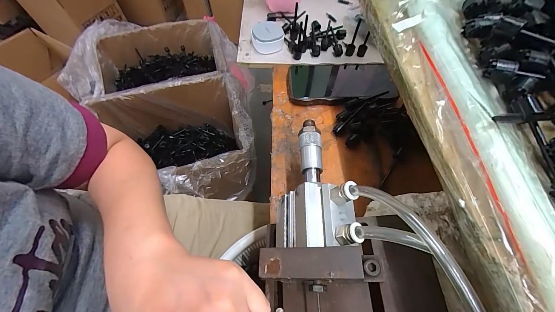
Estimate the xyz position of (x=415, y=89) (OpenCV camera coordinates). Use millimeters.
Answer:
(111, -53, 190)

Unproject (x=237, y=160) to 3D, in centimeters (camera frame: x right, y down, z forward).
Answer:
(-10.4, 1.1, 61.3)

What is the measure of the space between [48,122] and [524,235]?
1.113 ft

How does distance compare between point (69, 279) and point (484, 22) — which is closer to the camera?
point (484, 22)

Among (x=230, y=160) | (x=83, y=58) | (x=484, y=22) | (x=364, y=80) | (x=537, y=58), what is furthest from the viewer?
(x=83, y=58)

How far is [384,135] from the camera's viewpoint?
32.0cm

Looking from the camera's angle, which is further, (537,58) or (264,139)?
(264,139)

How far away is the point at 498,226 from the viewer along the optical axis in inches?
5.07

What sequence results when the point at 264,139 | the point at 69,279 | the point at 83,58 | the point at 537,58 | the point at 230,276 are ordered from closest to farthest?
the point at 230,276 < the point at 537,58 < the point at 69,279 < the point at 83,58 < the point at 264,139

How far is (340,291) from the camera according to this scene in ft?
0.68

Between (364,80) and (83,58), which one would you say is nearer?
(364,80)

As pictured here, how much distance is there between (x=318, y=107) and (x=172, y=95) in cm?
57.9

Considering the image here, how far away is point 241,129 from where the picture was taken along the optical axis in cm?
65.7

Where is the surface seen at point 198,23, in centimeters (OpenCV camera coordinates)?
(-30.2, -50.3, 89.7)

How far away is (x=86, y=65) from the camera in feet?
2.36

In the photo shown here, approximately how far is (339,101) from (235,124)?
1.286 ft

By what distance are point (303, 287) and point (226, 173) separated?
0.43 meters

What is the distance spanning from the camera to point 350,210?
0.625 feet

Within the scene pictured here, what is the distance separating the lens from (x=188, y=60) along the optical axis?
0.95 meters

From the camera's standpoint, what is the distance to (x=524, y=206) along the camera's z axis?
0.12 metres

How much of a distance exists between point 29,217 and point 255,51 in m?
0.37

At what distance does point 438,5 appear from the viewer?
222mm

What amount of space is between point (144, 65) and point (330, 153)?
0.96 m
